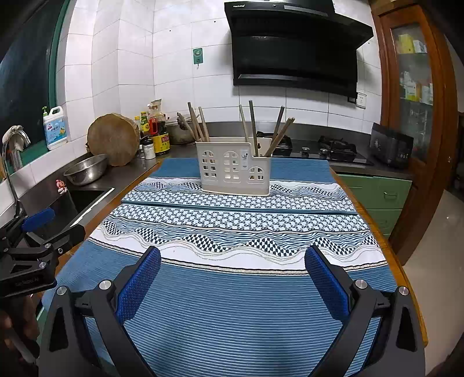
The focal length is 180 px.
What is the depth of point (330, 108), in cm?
104.5
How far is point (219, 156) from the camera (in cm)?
43.6
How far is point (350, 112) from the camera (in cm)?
102.0
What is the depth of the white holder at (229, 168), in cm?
47.2
